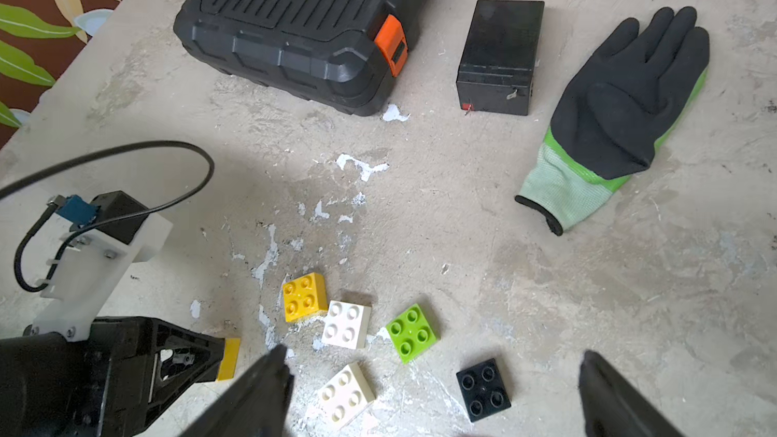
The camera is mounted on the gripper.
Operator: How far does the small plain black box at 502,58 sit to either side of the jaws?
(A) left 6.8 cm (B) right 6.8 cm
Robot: (B)
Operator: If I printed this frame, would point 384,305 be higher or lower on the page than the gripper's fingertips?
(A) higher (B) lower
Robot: (A)
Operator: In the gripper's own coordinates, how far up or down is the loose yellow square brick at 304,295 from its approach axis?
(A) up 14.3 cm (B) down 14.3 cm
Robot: (B)
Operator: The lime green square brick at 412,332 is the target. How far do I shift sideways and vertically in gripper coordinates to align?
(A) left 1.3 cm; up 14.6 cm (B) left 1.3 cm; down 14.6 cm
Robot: (B)
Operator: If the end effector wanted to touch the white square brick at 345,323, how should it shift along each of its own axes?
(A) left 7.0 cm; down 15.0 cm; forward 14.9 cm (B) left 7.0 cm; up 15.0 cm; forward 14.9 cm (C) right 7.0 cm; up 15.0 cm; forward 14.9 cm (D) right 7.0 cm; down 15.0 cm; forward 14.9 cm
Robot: (A)
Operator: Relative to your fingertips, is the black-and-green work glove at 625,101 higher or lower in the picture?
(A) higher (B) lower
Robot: (A)
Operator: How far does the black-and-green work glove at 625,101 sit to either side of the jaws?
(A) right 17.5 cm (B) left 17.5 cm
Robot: (A)
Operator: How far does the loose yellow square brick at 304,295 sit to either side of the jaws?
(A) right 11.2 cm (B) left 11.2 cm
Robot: (B)
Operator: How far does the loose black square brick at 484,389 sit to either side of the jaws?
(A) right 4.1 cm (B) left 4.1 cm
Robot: (A)
